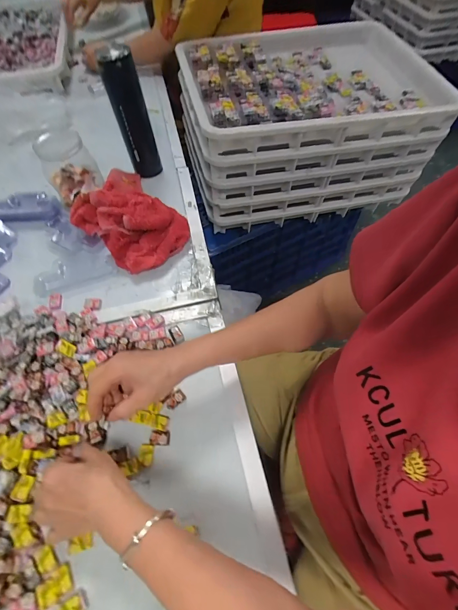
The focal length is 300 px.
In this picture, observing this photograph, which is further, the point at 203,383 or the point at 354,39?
the point at 354,39

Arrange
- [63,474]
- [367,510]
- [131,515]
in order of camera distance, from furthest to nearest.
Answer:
[63,474], [131,515], [367,510]

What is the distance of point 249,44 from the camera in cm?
82.8

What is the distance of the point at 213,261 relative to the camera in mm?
888

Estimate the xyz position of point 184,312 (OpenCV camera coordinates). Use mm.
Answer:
(-75, 12, 503)

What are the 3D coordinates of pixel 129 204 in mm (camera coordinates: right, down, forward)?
(-174, -175, 525)

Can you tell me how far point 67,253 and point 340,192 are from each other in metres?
0.701

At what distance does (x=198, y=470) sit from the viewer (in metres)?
0.391

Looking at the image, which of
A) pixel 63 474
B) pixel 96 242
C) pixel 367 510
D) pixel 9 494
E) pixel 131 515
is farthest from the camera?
pixel 96 242

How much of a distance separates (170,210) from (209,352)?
0.344 meters

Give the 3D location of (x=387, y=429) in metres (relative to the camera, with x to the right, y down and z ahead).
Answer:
(0.126, 0.099, 0.241)

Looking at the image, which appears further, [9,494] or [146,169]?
[146,169]

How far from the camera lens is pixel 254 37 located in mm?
856

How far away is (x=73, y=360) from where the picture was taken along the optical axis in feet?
1.481

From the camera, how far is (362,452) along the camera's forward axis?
25.9 centimetres

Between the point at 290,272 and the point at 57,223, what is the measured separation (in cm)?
83.8

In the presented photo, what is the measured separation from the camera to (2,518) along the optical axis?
1.164ft

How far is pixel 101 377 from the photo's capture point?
34.4 cm

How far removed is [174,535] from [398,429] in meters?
0.208

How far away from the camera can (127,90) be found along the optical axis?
532mm

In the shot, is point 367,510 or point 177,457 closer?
point 367,510

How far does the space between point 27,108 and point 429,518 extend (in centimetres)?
102.8

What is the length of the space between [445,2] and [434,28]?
106 millimetres
